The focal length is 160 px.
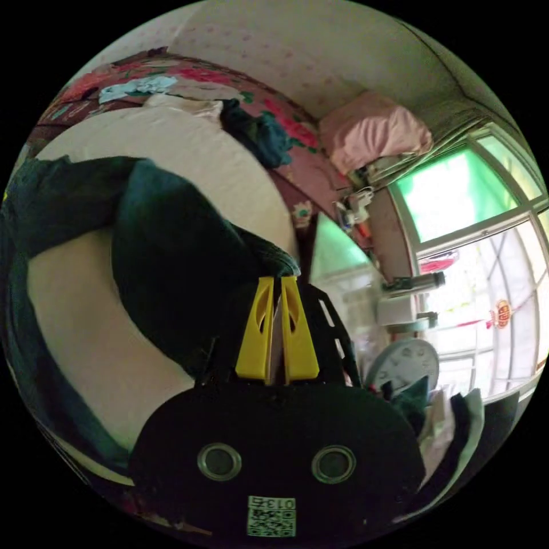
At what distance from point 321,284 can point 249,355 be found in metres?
0.38

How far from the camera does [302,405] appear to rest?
43mm

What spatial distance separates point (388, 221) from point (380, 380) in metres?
1.05

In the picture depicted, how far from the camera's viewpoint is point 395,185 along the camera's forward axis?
104.8cm

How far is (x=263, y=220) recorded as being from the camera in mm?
414

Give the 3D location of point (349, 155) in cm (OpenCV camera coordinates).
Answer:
(57.7, -96.9, 97.0)

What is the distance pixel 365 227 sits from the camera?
3.058 ft

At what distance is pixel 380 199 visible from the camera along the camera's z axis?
1062mm

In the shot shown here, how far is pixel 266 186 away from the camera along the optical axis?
0.45 meters

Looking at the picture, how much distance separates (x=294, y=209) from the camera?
59.1cm

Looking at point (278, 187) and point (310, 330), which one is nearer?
point (310, 330)

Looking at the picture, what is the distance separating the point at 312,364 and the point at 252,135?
67.6 centimetres

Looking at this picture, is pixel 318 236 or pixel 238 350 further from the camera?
pixel 318 236

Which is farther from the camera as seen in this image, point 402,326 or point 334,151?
point 334,151

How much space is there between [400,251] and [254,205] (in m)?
0.97

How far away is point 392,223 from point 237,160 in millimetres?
1096

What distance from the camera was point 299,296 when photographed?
97mm

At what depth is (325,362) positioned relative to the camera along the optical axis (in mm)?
62

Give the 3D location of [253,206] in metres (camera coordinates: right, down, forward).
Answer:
(-0.061, -0.194, 0.403)

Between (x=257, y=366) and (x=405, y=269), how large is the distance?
1096mm

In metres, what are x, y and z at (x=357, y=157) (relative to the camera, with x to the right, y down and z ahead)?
(0.653, -0.966, 0.967)

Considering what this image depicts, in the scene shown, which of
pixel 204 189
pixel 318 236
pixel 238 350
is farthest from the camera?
pixel 318 236

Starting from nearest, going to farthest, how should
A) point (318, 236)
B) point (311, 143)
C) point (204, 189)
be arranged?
point (204, 189) → point (318, 236) → point (311, 143)
